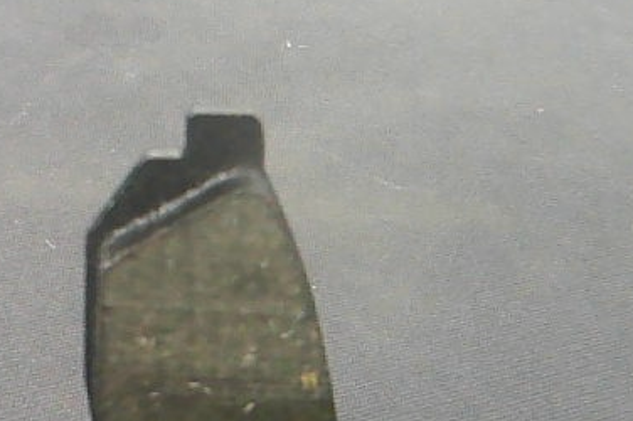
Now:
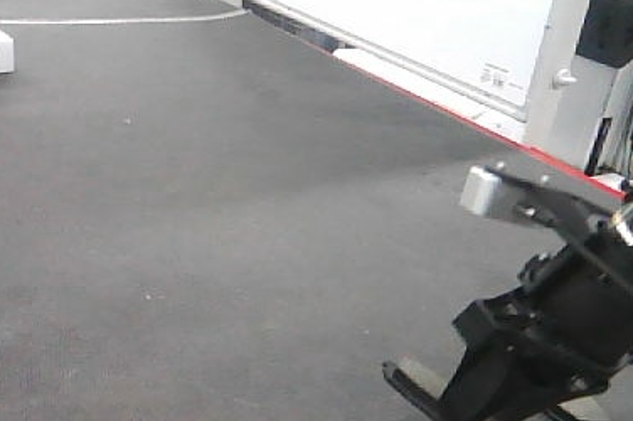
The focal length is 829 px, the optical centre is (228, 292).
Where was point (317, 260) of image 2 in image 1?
[492, 13]
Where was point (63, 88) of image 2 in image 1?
out of view
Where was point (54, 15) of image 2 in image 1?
out of view
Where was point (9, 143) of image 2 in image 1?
out of view
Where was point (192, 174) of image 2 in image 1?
out of view
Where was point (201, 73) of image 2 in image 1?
out of view
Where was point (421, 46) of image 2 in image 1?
out of view
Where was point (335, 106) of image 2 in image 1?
out of view
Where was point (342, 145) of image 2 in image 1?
out of view
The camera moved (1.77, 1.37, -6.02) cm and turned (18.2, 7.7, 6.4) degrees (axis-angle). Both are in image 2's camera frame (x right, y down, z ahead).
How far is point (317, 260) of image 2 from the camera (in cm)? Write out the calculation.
In image 1: (492, 13)
Lens distortion: small
With the camera's turn undone = (492, 13) rotated by (-18.2, -7.7, -6.4) degrees = (346, 271)
Disparity in x = 346 - 317 = 29 px
Pixels from centre = 346 - 228 = 118 px
Depth = (focal length · move right - pixels from centre · move ahead) / disparity = (829 · 1.77 - 118 · (-6.02)) / 29 = (1467.33 - (-710.36)) / 29 = 2177.69 / 29 = 75.1 cm
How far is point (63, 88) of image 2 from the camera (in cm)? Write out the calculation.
In image 1: out of view, so can't triangulate
Estimated depth ≈ 111.6 cm
